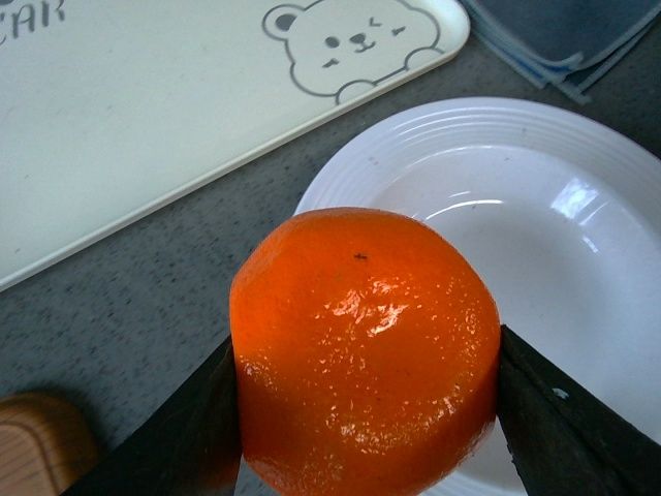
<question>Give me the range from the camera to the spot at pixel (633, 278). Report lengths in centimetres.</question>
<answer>20.3</answer>
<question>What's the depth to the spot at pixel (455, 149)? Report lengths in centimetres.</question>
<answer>21.9</answer>
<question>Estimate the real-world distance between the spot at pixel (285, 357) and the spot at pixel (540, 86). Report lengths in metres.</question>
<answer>0.267</answer>
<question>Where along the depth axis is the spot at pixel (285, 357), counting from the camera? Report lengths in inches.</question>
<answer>3.3</answer>
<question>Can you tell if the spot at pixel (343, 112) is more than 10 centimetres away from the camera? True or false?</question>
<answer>True</answer>
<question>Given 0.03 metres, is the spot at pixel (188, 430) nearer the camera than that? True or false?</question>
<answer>False</answer>
